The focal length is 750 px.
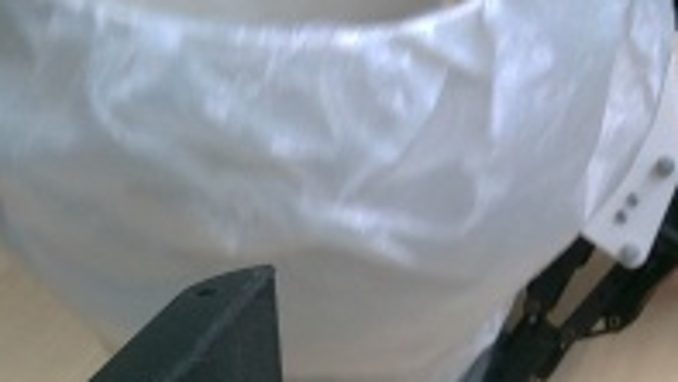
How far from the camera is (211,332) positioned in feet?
0.27

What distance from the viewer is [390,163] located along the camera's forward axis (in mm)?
158

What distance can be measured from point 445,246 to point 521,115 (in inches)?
1.28

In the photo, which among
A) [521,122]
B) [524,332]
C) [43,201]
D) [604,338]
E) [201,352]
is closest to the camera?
[201,352]

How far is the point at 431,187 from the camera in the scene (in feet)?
0.51

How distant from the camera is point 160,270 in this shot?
189mm

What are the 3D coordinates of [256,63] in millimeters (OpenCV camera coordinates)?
(-16, -26, 162)

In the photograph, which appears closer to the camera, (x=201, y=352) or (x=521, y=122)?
(x=201, y=352)

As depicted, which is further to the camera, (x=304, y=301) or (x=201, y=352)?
(x=304, y=301)

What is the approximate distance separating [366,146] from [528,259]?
47 mm

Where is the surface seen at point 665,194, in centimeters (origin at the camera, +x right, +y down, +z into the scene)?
(11.5, 0.0, 24.9)

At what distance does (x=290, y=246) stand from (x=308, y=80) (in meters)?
0.04

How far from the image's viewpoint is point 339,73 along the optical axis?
6.31 inches

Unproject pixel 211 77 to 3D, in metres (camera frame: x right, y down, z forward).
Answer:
(-0.025, -0.023, 0.161)

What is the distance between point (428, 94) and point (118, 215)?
0.236 feet

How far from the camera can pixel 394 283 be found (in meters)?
0.17

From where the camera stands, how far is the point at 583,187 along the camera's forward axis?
171 millimetres

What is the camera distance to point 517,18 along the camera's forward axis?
172 mm

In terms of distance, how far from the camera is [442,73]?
0.16 m

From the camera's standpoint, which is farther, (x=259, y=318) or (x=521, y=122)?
(x=521, y=122)

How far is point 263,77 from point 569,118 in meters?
0.07

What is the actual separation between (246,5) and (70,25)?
0.646 feet

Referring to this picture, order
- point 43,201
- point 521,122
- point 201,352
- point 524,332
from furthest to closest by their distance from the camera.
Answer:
point 524,332 > point 43,201 > point 521,122 > point 201,352
